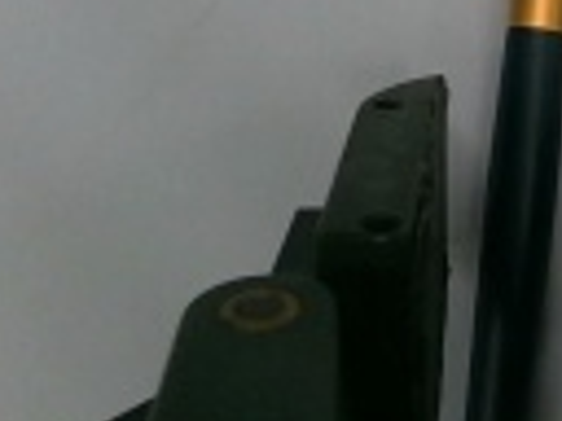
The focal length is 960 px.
Operator: Let me know the depth of pixel (406,256). Reply in plain English.
Robot: Depth: 7.0 cm.
Operator: What's the camera depth reading for pixel (125,313)? Reply in plain English.
Robot: Maybe 12.2 cm.
Operator: what is distance of pixel (265,133) to the camera
Reply in plain English.
Robot: 11.7 cm.
Operator: what depth is pixel (98,72) at
Reply in plain English.
Robot: Its depth is about 12.1 cm.
Operator: How far apart, point to point, are pixel (406,256) and pixel (19,247)? Reply in plain English.
Robot: Straight line: 6.7 cm.
